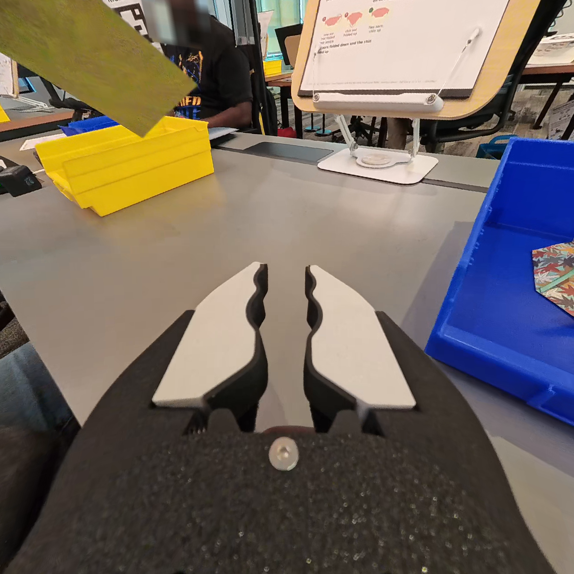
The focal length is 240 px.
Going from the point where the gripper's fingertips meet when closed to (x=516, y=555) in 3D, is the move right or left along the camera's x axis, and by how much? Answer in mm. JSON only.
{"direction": "right", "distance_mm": 39}

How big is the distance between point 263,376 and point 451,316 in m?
0.229

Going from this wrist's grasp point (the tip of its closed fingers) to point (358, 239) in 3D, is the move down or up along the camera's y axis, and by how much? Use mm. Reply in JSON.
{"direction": "up", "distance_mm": 57}

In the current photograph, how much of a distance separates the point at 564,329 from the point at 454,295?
6.16 inches

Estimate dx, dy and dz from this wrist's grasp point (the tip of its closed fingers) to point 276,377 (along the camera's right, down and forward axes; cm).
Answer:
(-0.8, 8.8, 6.4)

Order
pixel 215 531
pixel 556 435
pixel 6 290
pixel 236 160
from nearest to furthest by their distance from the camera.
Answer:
pixel 215 531 < pixel 556 435 < pixel 6 290 < pixel 236 160

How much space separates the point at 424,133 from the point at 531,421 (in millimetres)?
1911

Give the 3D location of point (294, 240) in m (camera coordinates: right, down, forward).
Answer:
(0.011, -0.068, 0.354)

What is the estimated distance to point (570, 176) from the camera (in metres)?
0.275

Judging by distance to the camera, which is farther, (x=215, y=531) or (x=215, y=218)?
(x=215, y=218)

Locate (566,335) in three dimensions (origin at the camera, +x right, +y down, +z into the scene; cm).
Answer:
(24.4, 4.3, 21.0)

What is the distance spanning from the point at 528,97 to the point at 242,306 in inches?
233.26

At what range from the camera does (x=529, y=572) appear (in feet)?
0.128

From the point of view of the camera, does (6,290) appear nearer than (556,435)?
No

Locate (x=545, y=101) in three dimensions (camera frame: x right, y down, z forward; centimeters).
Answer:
(372.8, -267.9, 347.8)

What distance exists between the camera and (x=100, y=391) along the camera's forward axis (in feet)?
0.689

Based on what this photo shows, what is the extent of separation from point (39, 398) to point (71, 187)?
1.083ft

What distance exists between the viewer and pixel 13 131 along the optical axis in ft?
4.262

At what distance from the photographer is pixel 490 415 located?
0.569 ft

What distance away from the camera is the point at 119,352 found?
238mm

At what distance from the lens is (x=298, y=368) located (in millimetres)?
211

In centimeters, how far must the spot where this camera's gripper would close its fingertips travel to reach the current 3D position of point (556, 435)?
21.4

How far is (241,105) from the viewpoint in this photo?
1.188m

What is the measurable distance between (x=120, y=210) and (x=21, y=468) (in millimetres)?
413

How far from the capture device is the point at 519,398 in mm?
163

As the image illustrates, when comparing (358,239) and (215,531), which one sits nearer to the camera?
(215,531)

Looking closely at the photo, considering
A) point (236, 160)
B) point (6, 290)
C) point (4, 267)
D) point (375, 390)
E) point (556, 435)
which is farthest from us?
point (236, 160)
